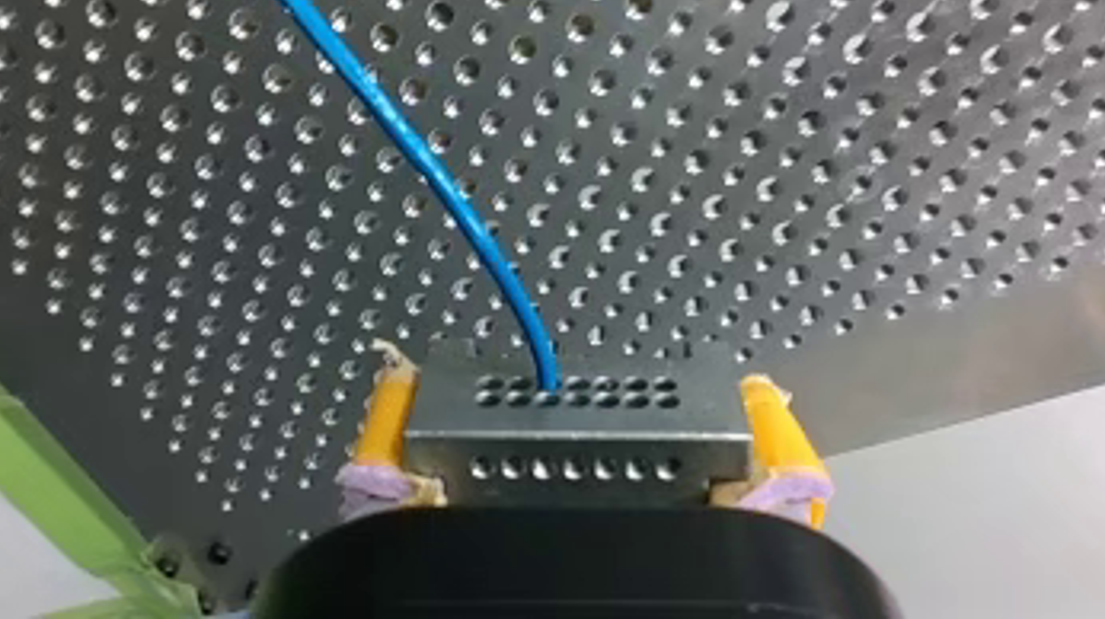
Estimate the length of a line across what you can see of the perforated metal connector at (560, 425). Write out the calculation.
Physical span ≈ 4.0 cm
Opposite edges: (410, 425), (745, 425)
Span in pixels = 745 - 410 = 335 px
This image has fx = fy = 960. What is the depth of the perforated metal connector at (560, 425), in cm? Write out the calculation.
Depth = focal length · physical span / span in pixels = 960 · 4.0 / 335 = 11.5 cm
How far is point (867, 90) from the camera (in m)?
0.320
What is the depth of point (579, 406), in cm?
11.7
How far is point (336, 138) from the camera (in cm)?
33.2
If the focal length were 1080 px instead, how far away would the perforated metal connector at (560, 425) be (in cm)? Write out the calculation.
Depth = focal length · physical span / span in pixels = 1080 · 4.0 / 335 = 12.9 cm
